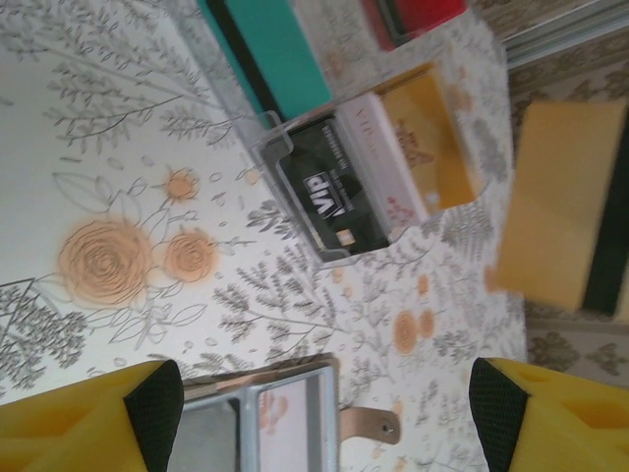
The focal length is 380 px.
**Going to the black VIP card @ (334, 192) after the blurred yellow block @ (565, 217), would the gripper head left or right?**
left

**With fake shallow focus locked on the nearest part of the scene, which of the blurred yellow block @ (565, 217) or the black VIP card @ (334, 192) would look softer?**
the black VIP card

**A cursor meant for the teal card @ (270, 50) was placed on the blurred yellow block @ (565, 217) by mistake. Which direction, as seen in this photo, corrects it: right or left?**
left

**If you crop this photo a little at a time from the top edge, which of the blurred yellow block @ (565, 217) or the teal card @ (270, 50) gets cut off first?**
the teal card

